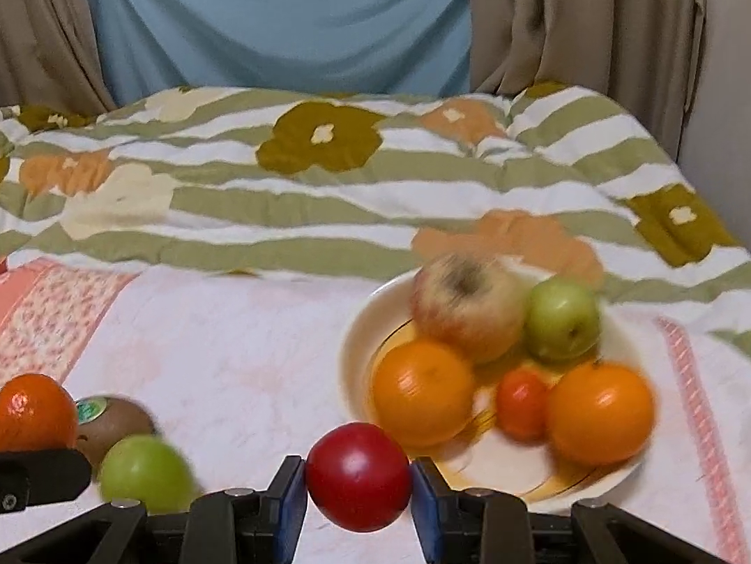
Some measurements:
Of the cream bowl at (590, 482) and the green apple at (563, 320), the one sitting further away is the green apple.
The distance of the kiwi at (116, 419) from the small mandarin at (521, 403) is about 23 centimeters.
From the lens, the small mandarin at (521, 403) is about 28 centimeters away.
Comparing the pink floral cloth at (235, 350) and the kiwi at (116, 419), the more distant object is the pink floral cloth.
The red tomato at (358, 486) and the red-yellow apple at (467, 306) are 19 centimeters apart.
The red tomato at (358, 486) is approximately 3 centimeters in width.
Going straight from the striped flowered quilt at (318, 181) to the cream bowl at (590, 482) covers 75 centimeters.
